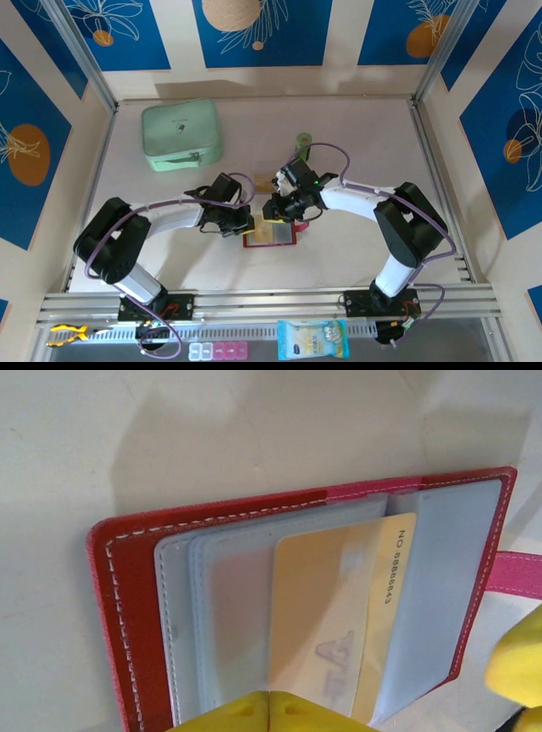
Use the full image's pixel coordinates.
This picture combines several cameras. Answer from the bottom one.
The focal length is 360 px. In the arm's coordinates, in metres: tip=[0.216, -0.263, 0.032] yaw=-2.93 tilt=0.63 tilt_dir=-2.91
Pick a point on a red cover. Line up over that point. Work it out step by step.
Red cover: pixel (129, 623)
Going straight down, the gripper lands at: (254, 695)
Error right in the picture ≈ -0.027 m
Error up in the picture ≈ 0.032 m
Picture right, in the arm's axes = (cos(yaw), sin(yaw)) = (cos(-2.93), sin(-2.93)) = (-0.978, -0.210)
Picture up, in the arm's axes = (-sin(yaw), cos(yaw)) = (0.210, -0.978)
Move = error right * picture right + error up * picture up = -0.027 * (-0.978, -0.210) + 0.032 * (0.210, -0.978) = (0.033, -0.026) m
Target = tip + move = (0.216, -0.263) + (0.033, -0.026) = (0.249, -0.289) m
Length of the move = sqrt(0.033^2 + (-0.026)^2) = 0.042 m
Lined up before the move (within 0.02 m)? 0.042 >= 0.02, so no
